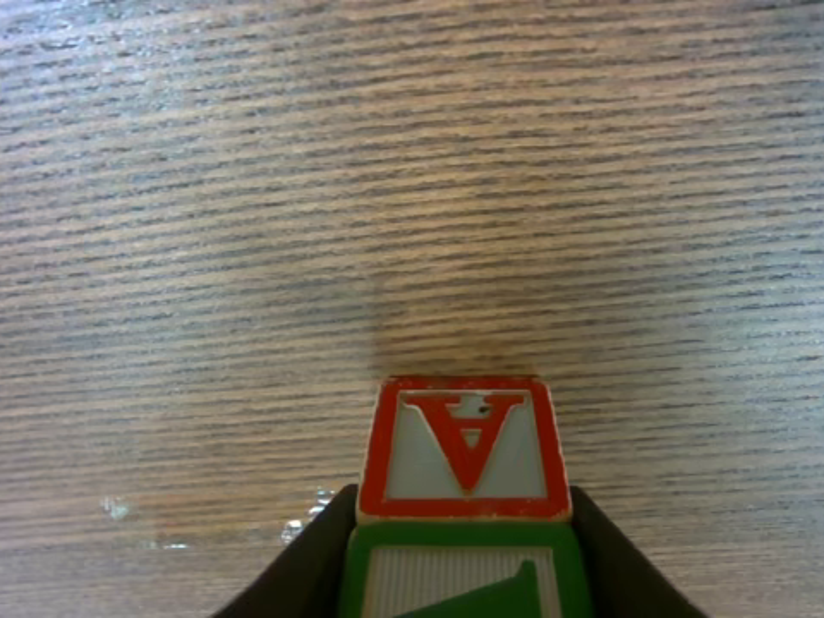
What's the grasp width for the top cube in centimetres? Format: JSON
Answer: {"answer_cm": 2.9}
